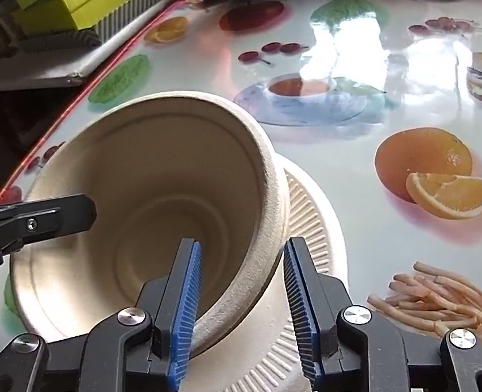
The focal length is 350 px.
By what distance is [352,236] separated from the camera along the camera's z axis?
0.613ft

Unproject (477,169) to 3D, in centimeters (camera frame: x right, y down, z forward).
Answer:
(14.6, -1.2, 18.3)

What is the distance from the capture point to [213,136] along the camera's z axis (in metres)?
0.16

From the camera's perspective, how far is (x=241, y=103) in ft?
0.94

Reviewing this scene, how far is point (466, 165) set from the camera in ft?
0.61

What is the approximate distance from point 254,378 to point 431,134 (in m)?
0.18

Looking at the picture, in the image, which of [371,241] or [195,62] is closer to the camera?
[371,241]

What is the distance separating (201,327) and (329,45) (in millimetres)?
288

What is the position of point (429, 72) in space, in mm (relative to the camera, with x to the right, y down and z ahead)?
(156, -97, 247)

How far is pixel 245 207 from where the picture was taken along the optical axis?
0.15m

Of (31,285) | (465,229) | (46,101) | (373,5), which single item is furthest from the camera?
(46,101)

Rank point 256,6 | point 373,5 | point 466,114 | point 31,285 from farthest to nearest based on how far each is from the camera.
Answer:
point 256,6
point 373,5
point 466,114
point 31,285

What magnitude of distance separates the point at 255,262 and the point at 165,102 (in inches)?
3.83

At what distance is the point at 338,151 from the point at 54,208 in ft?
0.57

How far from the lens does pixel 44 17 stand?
514mm

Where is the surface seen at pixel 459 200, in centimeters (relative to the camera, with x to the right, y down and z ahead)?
(12.6, 0.6, 17.7)

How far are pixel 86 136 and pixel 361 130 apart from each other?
0.18m

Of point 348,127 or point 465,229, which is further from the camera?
point 348,127

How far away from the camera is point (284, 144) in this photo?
244 mm

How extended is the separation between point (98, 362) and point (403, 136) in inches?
8.59

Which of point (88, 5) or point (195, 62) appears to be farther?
point (88, 5)

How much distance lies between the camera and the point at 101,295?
167mm

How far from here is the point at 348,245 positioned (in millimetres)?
184
